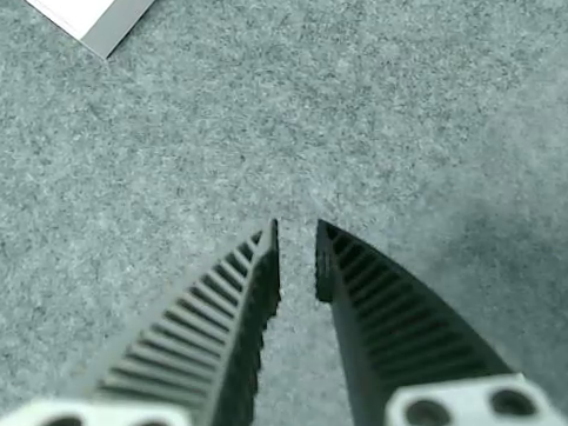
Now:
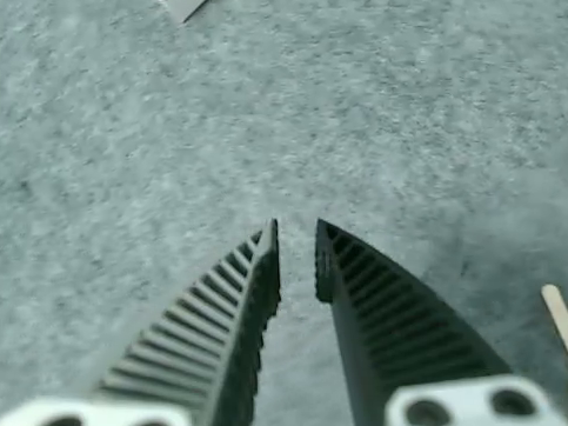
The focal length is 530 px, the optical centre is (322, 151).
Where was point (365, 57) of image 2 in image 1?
[286, 74]
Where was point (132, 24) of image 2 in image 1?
[56, 65]
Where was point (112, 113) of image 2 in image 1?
[43, 157]
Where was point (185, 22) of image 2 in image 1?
[108, 58]
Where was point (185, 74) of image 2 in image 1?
[112, 110]
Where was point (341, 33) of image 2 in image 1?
[261, 53]
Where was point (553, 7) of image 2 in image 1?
[462, 7]
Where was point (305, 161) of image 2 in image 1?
[236, 184]
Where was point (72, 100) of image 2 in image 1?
[2, 148]
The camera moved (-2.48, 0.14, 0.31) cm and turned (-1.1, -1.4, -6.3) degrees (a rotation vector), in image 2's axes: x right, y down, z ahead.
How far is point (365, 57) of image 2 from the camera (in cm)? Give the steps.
Same point in image 1: (286, 74)
Lens distortion: small
Corrected for the turn = (286, 74) rotated by (1.1, 1.4, 6.3) degrees = (308, 61)
Parallax in x = 308 − 365 = -57 px
Pixels from centre = 308 − 322 = -14 px
Depth = (focal length × move right − pixels from centre × move ahead) / parallax = (530 × (-2.48) − (-14) × 0.31) / (-57) = (-1314.4 − (-4.34)) / (-57) = -1310.06 / (-57) = 23.0 cm
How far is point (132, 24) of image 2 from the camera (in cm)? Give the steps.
Same point in image 1: (56, 65)
Lens distortion: small
Corrected for the turn = (56, 65) rotated by (1.1, 1.4, 6.3) degrees = (82, 28)
Parallax in x = 82 − 132 = -50 px
Pixels from centre = 82 − 322 = -240 px
Depth = (focal length × move right − pixels from centre × move ahead) / parallax = (530 × (-2.48) − (-240) × 0.31) / (-50) = (-1314.4 − (-74.4)) / (-50) = -1240 / (-50) = 24.8 cm
